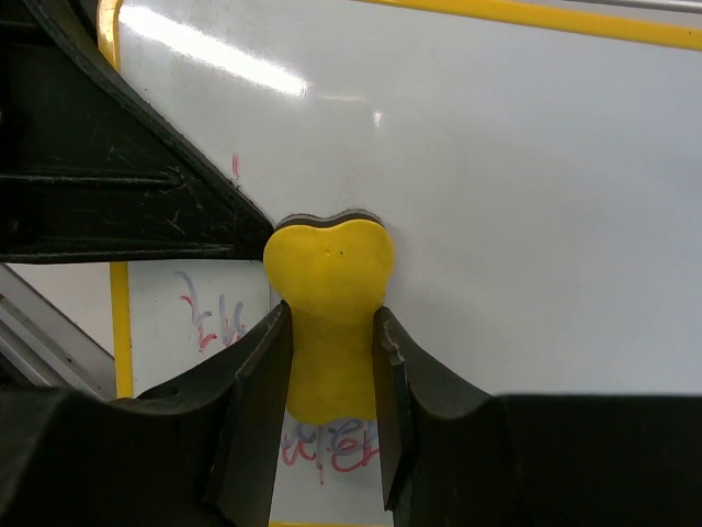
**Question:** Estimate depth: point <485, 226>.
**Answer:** 15.1 centimeters

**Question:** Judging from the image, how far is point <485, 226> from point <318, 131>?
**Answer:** 6.6 centimeters

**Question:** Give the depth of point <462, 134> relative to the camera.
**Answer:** 14.1 centimeters

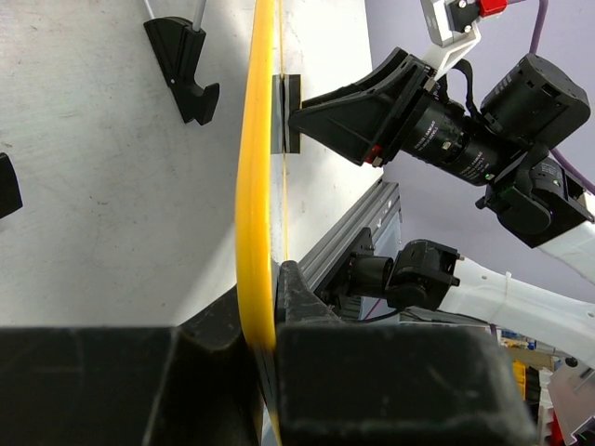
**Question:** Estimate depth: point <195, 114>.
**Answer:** 26.7 centimeters

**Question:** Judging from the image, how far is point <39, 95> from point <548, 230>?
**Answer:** 42.0 centimeters

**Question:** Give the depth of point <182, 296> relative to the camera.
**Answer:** 28.4 centimeters

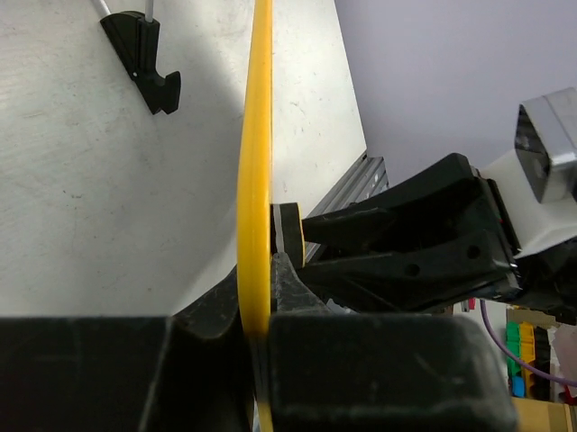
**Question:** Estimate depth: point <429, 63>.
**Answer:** 61.9 centimeters

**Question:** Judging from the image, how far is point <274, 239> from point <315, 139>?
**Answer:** 33.7 centimeters

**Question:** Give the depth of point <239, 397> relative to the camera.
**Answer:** 7.5 centimeters

